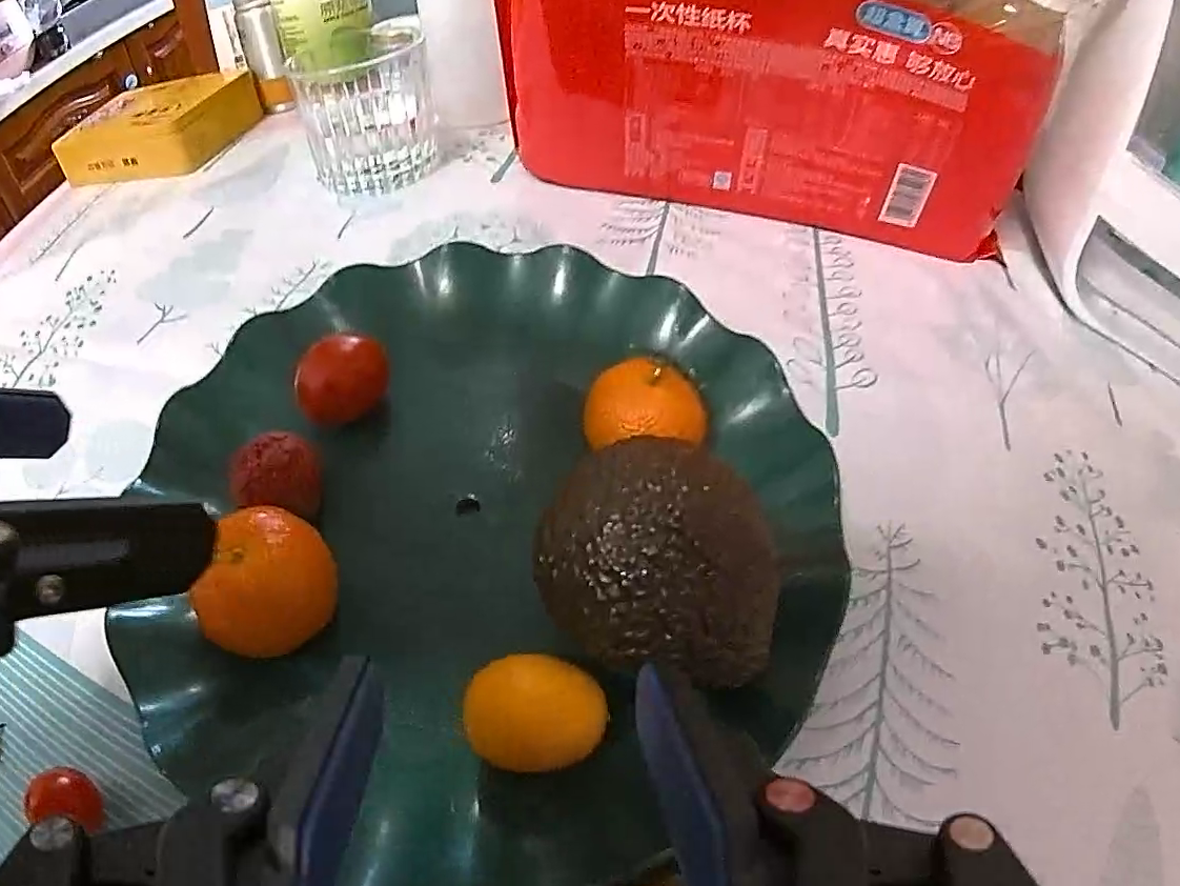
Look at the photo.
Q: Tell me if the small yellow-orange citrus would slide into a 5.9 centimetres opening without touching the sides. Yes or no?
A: yes
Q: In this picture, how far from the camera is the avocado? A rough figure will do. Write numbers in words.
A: fourteen centimetres
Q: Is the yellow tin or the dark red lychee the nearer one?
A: the dark red lychee
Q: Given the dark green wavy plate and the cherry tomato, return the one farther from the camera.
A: the dark green wavy plate
